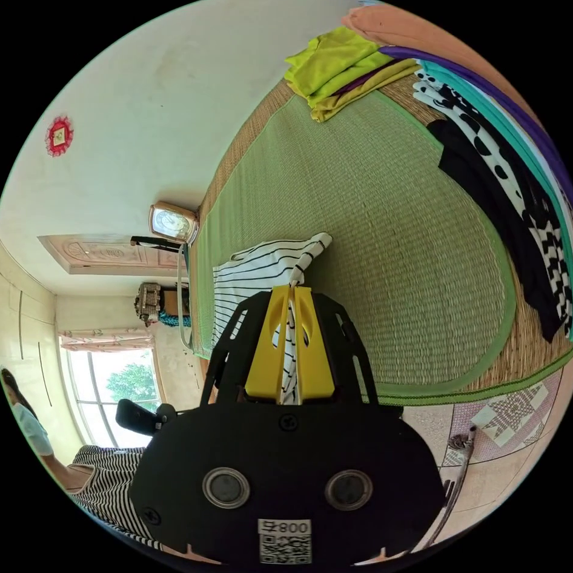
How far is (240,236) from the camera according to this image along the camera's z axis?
486mm

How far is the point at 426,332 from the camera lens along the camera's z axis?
0.133m

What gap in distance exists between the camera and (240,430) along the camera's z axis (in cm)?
4.0

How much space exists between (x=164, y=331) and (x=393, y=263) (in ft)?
11.168

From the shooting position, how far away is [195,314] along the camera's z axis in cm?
101.6

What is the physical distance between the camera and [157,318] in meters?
2.140

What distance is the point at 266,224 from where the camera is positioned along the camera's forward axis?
1.246ft

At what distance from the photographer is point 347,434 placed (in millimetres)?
38

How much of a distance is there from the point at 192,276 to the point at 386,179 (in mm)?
1233

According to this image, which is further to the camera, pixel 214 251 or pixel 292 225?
pixel 214 251

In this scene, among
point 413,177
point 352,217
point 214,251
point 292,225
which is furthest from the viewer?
point 214,251

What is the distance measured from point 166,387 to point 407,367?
352.6 centimetres

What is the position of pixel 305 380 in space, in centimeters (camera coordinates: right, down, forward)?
(0.8, 3.8, 6.2)

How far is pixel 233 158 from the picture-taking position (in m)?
0.600

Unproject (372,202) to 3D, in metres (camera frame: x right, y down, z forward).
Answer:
(0.109, -0.107, 0.184)

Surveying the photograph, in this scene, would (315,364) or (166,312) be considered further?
(166,312)

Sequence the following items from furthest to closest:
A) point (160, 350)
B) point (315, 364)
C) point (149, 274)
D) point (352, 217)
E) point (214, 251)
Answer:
point (160, 350) > point (149, 274) > point (214, 251) > point (352, 217) > point (315, 364)

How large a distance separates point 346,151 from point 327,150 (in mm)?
43

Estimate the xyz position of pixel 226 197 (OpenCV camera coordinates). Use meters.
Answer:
(-0.249, -0.366, 0.621)

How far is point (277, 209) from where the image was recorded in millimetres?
347

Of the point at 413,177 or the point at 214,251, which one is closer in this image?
the point at 413,177

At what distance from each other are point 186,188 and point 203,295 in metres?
0.681

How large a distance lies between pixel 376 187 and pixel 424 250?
3.99 inches
